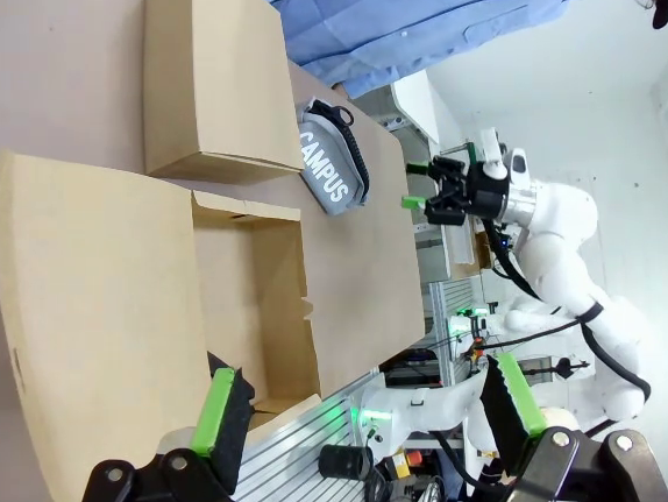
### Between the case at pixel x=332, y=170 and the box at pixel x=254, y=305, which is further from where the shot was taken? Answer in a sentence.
The farther one is the case.

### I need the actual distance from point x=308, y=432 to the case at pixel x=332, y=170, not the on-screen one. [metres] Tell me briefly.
Somewhere around 0.545 meters.

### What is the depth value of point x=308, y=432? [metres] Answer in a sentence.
I'd say 0.849 meters.

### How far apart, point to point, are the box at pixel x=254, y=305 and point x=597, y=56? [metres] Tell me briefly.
roughly 3.519 meters

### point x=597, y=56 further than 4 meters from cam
no

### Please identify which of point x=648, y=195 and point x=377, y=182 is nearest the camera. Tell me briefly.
Going with point x=377, y=182.

